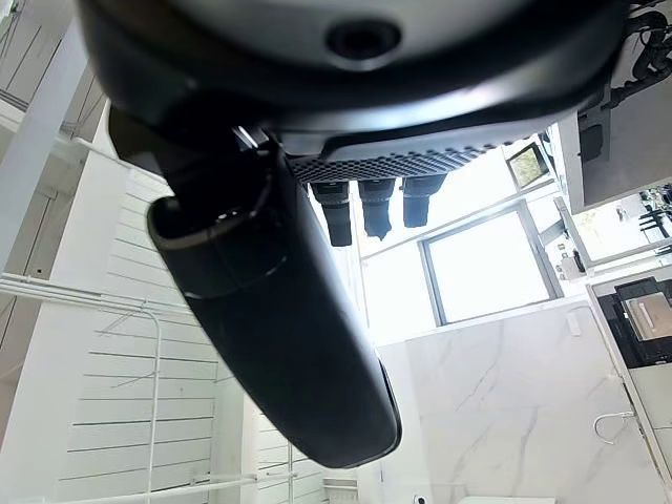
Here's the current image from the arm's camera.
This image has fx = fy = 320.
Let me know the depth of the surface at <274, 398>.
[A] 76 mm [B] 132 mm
A
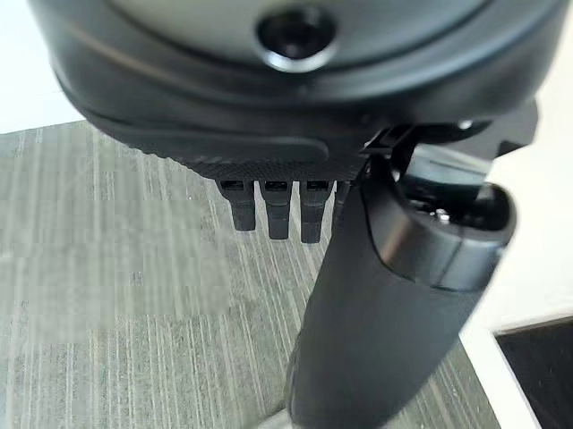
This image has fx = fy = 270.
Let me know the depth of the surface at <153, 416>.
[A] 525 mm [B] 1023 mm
A
